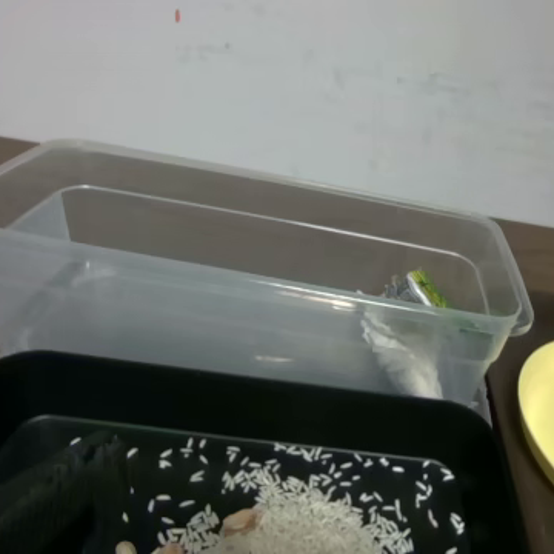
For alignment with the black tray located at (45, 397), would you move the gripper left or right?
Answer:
left
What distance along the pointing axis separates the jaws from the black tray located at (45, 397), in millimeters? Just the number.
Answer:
141
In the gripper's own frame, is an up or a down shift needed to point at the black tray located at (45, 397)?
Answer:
down
